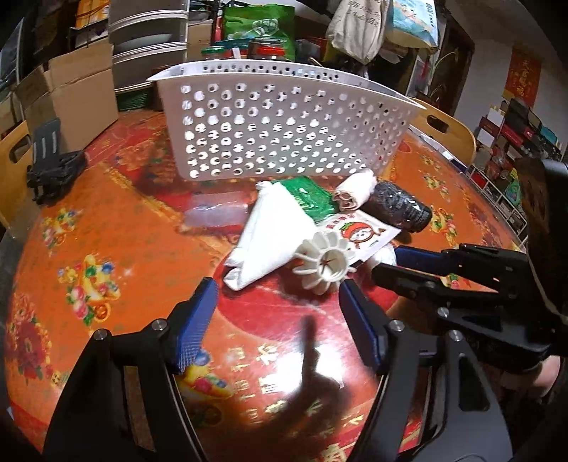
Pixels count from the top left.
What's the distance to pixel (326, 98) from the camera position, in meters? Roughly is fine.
0.17
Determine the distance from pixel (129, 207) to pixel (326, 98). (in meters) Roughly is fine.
0.22
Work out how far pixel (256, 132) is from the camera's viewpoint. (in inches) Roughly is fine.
7
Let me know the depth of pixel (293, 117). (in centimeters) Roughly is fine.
18
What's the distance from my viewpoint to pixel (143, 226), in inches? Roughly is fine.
7
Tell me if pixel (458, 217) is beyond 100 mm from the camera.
yes
